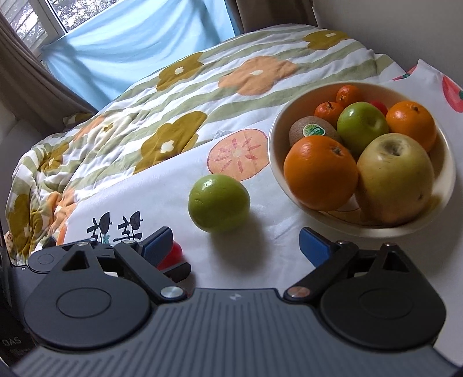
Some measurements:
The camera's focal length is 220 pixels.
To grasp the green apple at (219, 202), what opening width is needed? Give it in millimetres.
54
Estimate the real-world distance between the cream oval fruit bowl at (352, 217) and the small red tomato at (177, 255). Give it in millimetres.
164
